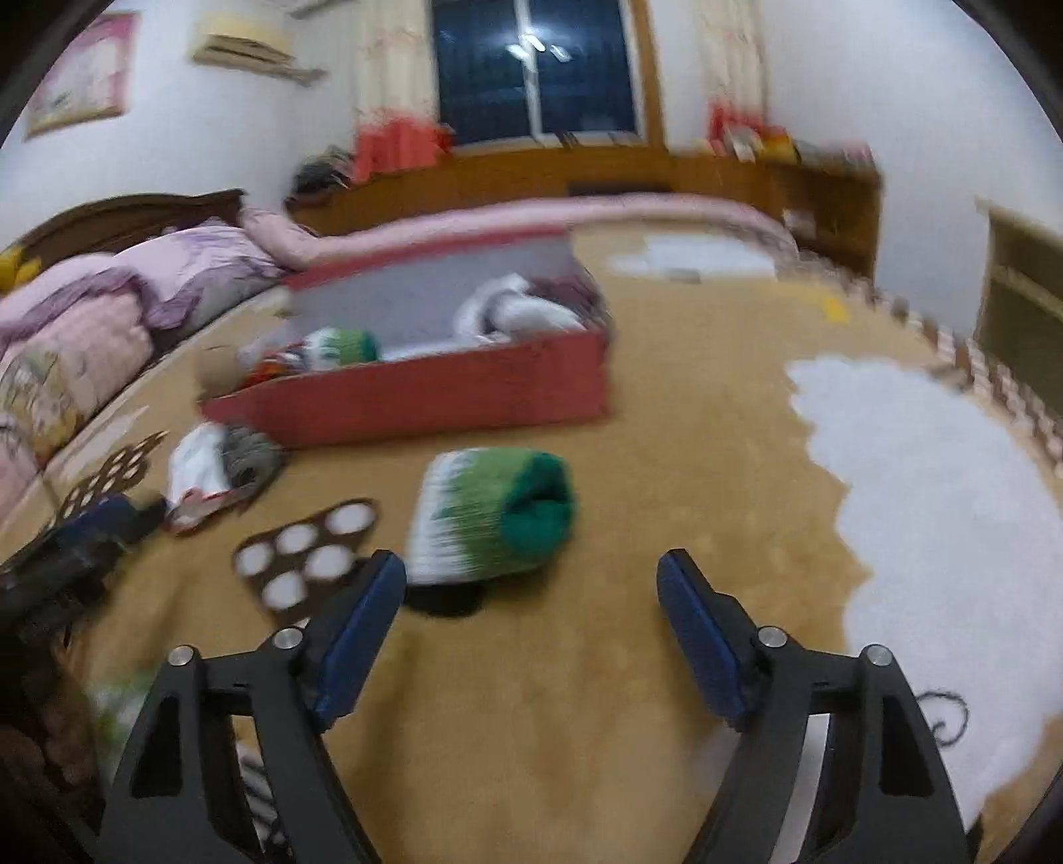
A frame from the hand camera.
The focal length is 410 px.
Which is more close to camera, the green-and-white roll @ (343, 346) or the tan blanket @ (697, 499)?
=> tan blanket
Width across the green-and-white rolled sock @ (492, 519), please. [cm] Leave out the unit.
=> 5.8
